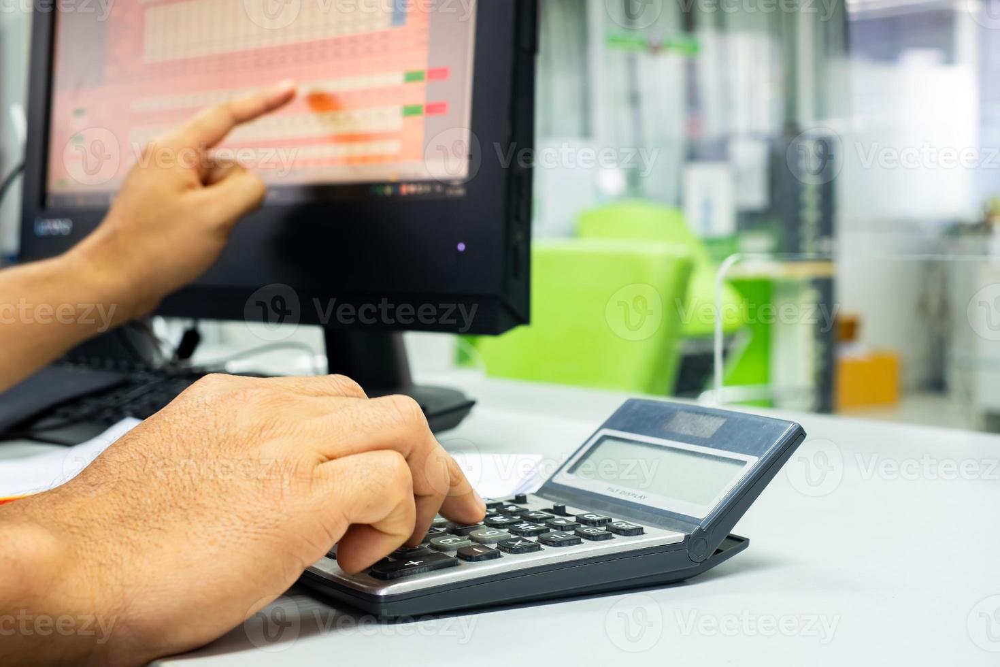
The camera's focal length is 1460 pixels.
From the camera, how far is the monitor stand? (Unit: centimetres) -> I'd say 125.2 centimeters.
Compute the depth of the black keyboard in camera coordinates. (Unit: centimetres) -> Somewhere near 123.2 centimeters.
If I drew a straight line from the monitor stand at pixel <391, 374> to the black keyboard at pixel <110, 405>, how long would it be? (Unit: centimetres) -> About 23.7 centimeters, straight-line.
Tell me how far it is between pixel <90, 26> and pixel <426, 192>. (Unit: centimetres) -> It comes to 48.2 centimeters.
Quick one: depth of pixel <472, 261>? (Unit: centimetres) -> 112.7 centimeters from the camera.
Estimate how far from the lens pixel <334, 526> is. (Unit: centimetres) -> Pixel <334, 526> sits about 79.4 centimeters away.
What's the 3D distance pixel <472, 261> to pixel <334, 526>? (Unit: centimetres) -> Just about 37.6 centimeters.
